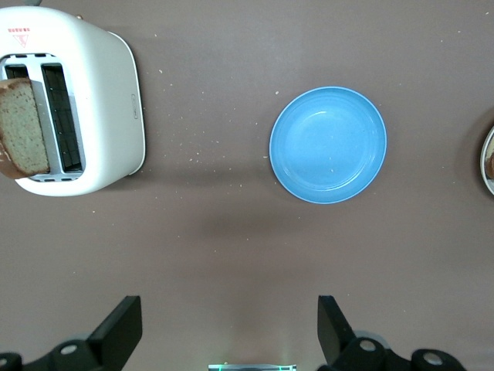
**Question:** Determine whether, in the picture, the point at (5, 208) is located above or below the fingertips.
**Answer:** Above.

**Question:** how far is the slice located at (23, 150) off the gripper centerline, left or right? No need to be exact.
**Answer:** Left by 24cm.

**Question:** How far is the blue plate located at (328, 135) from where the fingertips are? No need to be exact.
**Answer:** About 41cm.

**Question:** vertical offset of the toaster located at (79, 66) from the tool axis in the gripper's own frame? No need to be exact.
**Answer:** Up by 19cm.

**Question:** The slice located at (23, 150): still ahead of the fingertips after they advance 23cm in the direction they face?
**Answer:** No.

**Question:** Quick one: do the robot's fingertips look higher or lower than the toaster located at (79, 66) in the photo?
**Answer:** Lower.

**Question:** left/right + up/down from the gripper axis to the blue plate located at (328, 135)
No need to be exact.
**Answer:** Right by 15cm, up by 12cm.

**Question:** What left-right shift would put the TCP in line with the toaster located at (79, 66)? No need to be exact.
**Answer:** Left by 19cm.

